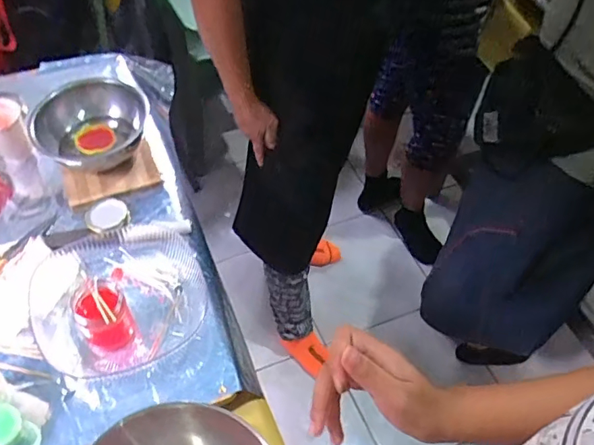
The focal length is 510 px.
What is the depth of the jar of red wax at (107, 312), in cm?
69.1
